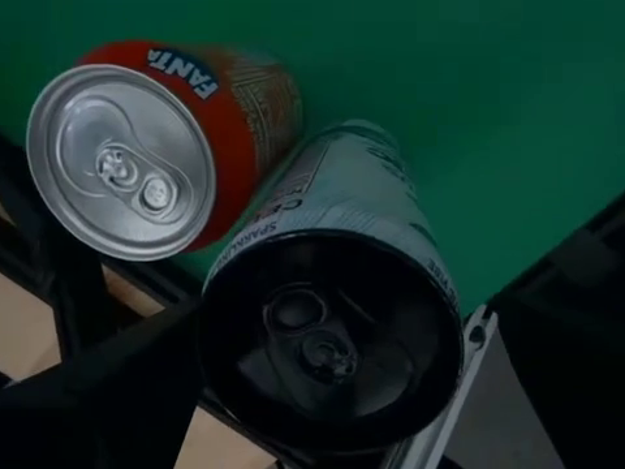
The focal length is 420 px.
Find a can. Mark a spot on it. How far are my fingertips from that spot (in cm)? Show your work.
Where the fingertips would meet: pixel (354, 312), depth ~ 11.0 cm
Can: pixel (166, 123), depth ~ 10.2 cm
Ahead = object depth - fingertip depth = 10.2 - 11.0 = -0.8 cm
Right of the fingertips ~ -4.6 cm
Down from the fingertips ~ -4.7 cm
Straight-line distance = sqrt(ahead**2 + right**2 + down**2) = sqrt((-0.8)**2 + (-4.6)**2 + (-4.7)**2) = 6.6 cm
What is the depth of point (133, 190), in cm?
10.8
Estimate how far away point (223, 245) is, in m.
0.243
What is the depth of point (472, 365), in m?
0.240
